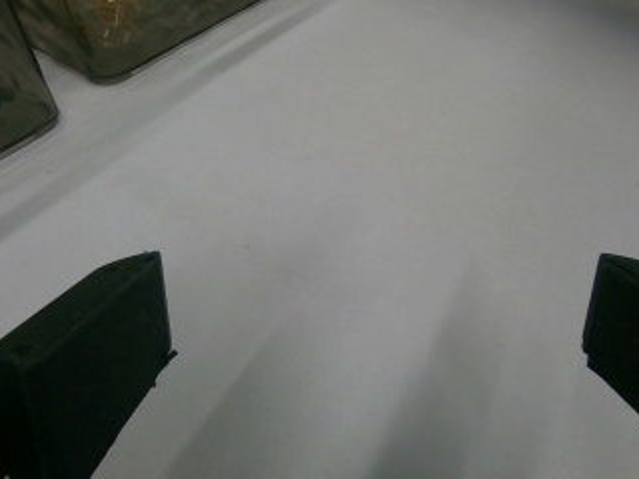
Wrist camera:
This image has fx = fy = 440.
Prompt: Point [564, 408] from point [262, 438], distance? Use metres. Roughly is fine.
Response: approximately 0.09 metres

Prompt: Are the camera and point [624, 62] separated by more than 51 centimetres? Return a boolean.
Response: false

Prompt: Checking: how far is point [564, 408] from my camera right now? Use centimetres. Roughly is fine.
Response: approximately 13 centimetres

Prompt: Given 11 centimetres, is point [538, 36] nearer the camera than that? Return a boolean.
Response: false

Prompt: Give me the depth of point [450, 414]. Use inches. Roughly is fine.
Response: approximately 5 inches

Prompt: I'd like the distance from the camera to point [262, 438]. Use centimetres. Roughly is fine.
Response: approximately 11 centimetres

